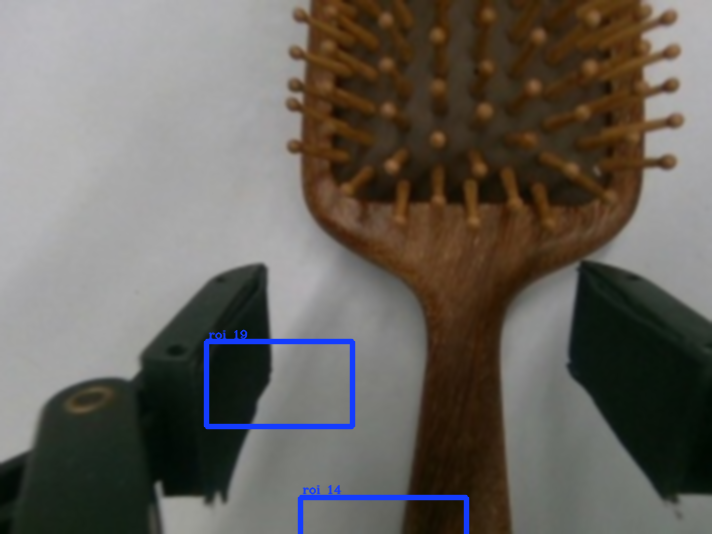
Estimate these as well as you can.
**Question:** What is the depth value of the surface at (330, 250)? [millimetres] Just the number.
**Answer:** 130

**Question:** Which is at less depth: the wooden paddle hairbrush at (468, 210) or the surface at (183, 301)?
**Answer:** wooden paddle hairbrush at (468, 210)

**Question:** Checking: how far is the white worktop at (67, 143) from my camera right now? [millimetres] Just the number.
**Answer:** 143

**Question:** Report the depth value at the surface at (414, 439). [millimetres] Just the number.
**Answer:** 122

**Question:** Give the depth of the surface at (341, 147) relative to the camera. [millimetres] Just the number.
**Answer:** 98

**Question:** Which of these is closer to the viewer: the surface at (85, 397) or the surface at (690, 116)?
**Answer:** surface at (85, 397)

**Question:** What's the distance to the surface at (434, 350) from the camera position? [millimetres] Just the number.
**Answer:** 110

